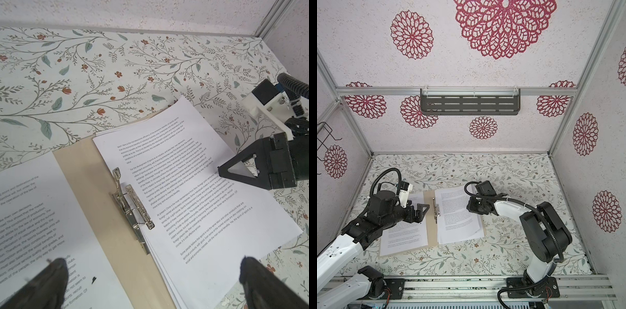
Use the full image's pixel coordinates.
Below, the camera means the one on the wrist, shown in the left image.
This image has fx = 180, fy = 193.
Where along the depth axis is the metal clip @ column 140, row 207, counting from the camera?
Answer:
Roughly 10.6in.
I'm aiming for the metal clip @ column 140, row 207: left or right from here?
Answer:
It's left for the metal clip @ column 140, row 207.
